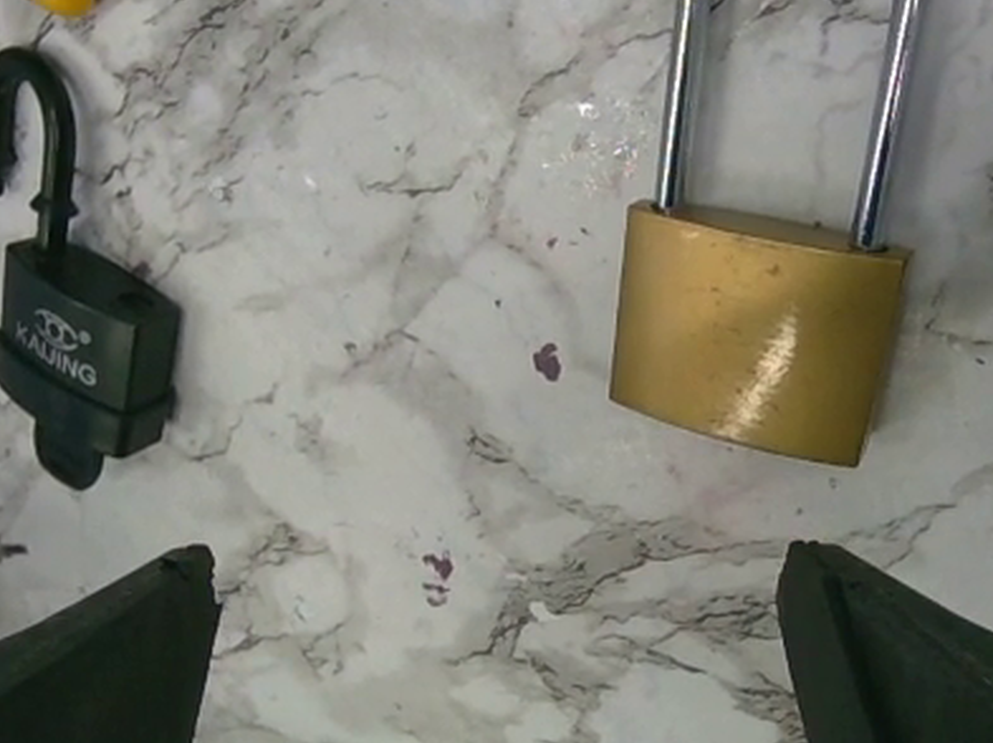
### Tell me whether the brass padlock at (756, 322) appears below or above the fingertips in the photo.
above

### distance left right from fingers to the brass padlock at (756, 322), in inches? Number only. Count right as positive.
1.9

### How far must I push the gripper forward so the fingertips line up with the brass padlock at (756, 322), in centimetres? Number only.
6.4

